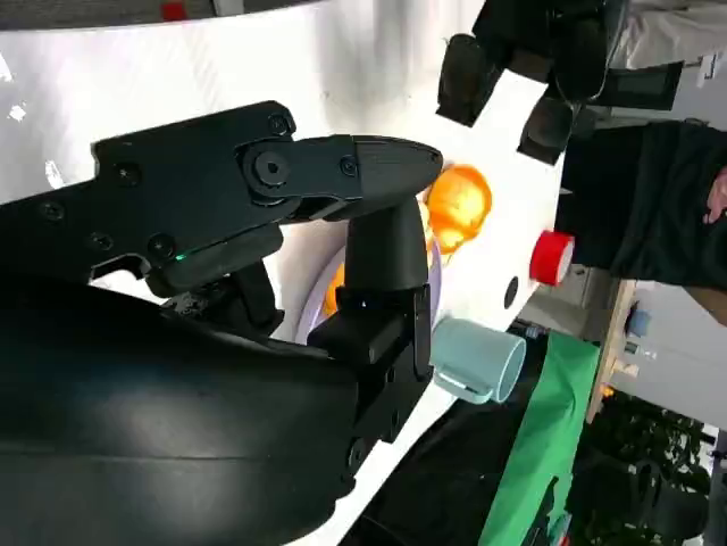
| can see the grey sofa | no |
| mug (x, y) | (477, 362) |
